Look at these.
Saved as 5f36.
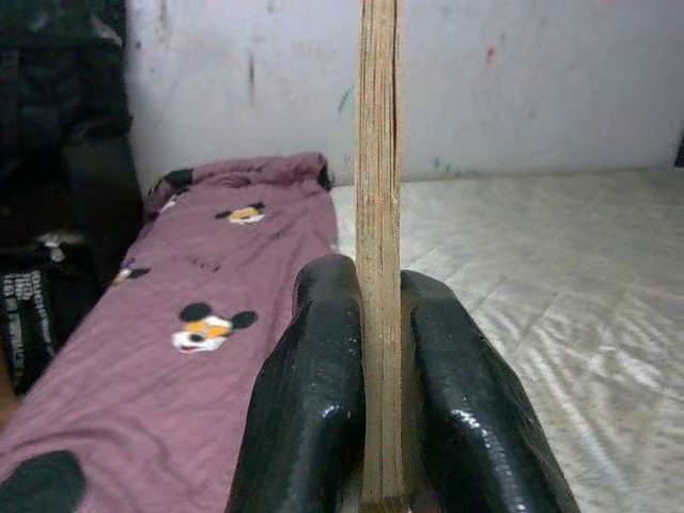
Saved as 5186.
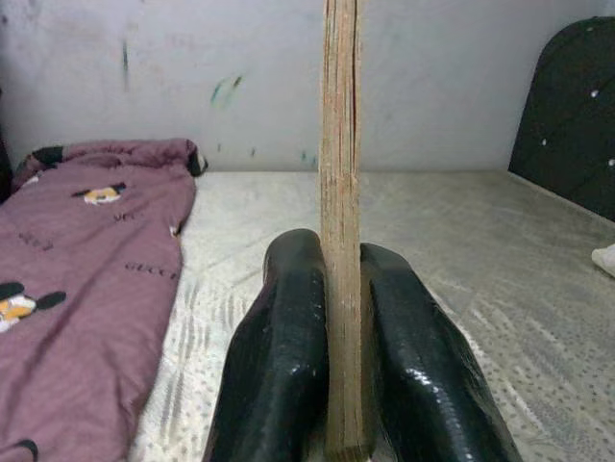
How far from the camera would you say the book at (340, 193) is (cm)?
8 centimetres.

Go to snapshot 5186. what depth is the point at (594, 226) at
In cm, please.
114 centimetres.

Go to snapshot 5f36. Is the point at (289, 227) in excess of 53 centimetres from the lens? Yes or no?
Yes.

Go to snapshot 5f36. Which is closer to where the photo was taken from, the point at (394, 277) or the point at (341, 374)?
The point at (341, 374).

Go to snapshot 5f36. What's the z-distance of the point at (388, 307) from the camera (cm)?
8 centimetres.

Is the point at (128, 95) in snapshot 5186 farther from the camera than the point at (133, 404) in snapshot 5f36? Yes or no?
Yes.

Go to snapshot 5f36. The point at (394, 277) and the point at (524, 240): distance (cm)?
103 centimetres.

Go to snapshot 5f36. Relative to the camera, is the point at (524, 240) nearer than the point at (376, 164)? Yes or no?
No.

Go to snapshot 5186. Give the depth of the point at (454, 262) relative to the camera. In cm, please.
90 centimetres.

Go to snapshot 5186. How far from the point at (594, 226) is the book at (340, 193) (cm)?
135 centimetres.

